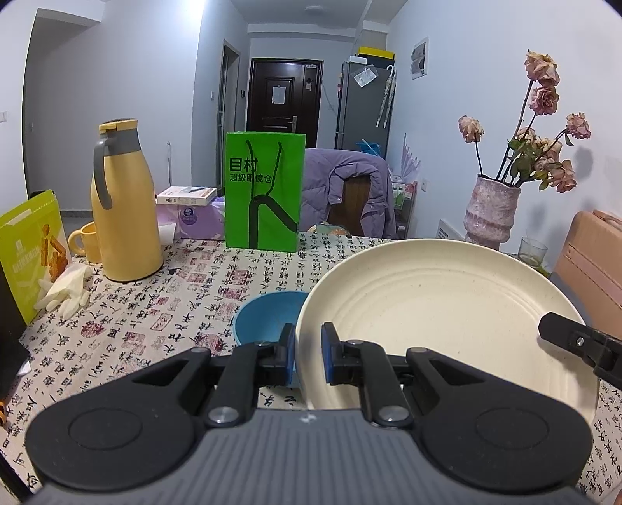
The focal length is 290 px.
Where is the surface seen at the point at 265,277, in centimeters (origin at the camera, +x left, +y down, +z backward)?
(8.9, 3.9, -58.6)

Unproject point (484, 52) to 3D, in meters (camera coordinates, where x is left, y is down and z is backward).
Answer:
(-0.914, -1.074, -1.016)

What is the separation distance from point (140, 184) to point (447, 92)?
187.6cm

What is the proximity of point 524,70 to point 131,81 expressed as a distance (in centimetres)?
329.4

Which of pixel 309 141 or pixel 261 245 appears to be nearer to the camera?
pixel 261 245

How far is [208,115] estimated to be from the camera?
292.3 cm

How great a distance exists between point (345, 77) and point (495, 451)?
3.38 metres

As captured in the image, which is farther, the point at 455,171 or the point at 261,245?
the point at 455,171

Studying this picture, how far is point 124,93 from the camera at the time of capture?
2.25 metres

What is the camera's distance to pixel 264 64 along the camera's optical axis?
4.11 meters

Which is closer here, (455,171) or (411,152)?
(455,171)

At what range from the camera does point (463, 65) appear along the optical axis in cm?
125.3

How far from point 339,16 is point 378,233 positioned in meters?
3.79

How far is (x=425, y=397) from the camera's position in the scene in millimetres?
73

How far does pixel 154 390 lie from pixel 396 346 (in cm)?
15.2

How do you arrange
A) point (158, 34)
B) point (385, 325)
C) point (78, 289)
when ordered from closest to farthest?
point (385, 325), point (78, 289), point (158, 34)

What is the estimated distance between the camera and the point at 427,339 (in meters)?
0.18

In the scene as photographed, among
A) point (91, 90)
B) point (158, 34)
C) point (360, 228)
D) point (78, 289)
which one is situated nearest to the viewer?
point (78, 289)

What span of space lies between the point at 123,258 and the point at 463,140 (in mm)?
1689

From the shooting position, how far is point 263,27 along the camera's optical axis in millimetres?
3582

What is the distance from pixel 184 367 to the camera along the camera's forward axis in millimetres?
81

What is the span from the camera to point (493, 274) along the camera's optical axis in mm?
205

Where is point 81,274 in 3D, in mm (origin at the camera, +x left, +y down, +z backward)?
(461, 31, -453)
